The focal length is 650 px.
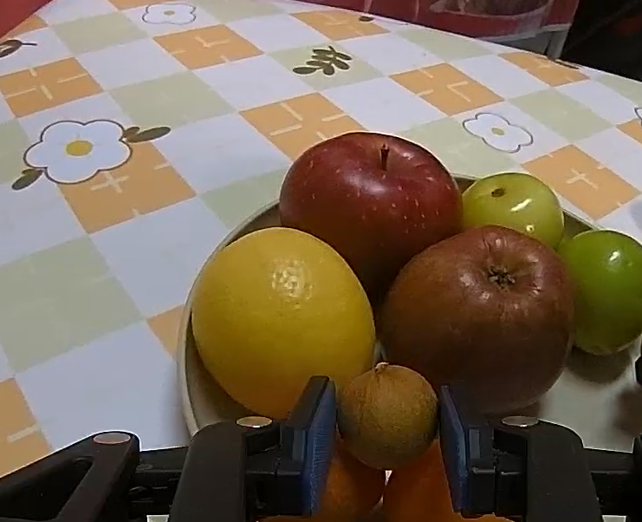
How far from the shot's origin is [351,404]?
0.481ft

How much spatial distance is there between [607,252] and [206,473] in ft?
0.63

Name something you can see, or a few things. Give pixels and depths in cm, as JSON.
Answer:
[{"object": "yellow citrus", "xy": [281, 318], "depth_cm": 18.3}, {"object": "darker apple", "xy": [477, 318], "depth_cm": 18.6}, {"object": "cream plate", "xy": [187, 357], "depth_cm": 19.8}, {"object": "small brown round fruit", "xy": [389, 415], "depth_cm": 14.1}, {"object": "red apple", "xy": [369, 210], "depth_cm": 21.7}]

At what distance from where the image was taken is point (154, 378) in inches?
8.81

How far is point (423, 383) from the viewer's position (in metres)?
0.15

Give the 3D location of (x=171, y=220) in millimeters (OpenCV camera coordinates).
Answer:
(-67, -17, 282)

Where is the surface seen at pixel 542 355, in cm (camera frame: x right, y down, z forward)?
(6.8, 3.0, 19.0)

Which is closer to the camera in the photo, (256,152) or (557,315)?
(557,315)

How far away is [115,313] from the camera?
241 millimetres

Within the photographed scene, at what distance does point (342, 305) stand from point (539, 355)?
6.2 centimetres

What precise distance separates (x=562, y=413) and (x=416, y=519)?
0.299 ft

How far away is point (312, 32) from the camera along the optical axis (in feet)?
1.45

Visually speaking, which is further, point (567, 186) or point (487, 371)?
point (567, 186)

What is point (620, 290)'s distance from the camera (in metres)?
0.22

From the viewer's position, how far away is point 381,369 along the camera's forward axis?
5.91 inches

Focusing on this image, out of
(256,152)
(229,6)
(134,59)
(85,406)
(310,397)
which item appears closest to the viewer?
(310,397)

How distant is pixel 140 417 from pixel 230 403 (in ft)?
0.12

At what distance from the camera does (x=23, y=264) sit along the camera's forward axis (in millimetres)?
253
